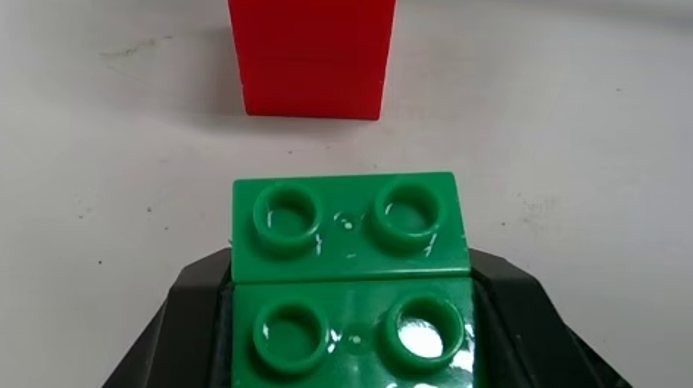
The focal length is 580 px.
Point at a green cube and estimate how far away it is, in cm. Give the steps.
Location: (367, 227)
Opposite edges: (232, 232), (462, 223)
Apparent size = √((462 - 232)² + (232 - 223)²) = 230 px
Physical size ≈ 3.3 cm
Distance from the camera = focal length · physical size / apparent size = 580 · 3.3 / 230 = 8.3 cm
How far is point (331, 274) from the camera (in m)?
0.078
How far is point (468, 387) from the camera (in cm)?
7.1
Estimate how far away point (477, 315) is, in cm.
7.6
